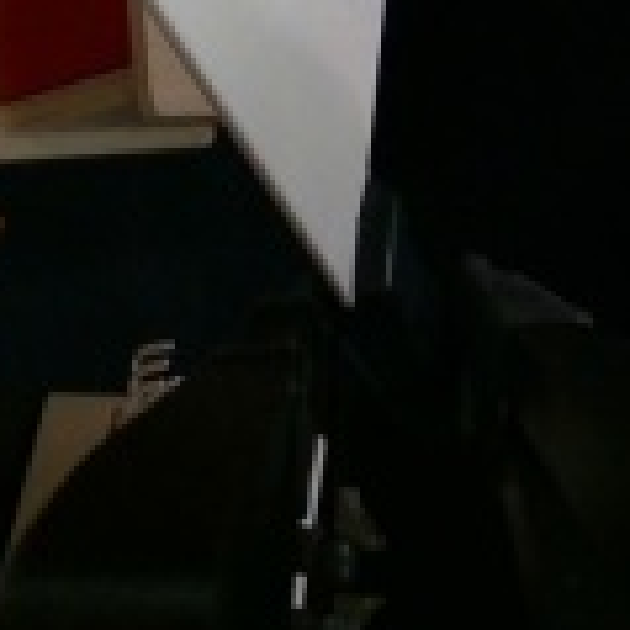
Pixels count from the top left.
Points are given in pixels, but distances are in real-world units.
Between point (172, 495) and point (45, 563), what's the distance? A rough figure will do.
Answer:
My estimate is 13 mm.
What's the depth of point (177, 415) in this frame? A rough figure will do.
Answer:
Roughly 99 mm from the viewpoint.
Range to point (45, 563)? A rough figure will do.
Answer:
It's about 76 mm away.
How far back from point (574, 383) is point (60, 82) along the optical axis? A rough figure will do.
Answer:
By about 266 mm.
Give the depth of point (119, 463) relative to the camera. A rough figure will do.
Answer:
I'd say 90 mm.
What's the camera's distance to point (108, 606)? A rough figure will do.
Answer:
74 mm or so.
I'd like the distance from the camera to point (172, 495). A rough figure will do.
Answer:
It's roughly 84 mm from the lens.
